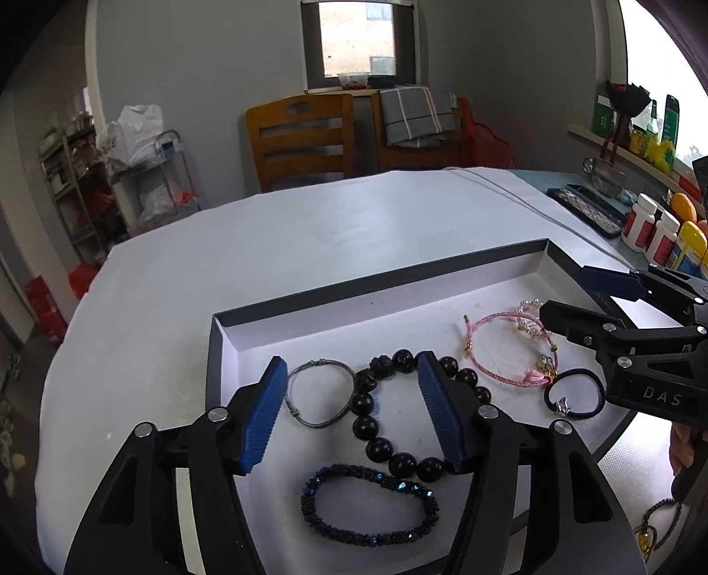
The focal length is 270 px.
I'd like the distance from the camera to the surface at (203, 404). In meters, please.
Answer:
~0.158 m.
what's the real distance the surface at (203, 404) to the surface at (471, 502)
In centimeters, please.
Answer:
~17.7 cm.
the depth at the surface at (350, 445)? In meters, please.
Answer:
~0.137 m.
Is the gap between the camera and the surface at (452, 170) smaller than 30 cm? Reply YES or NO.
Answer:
NO.
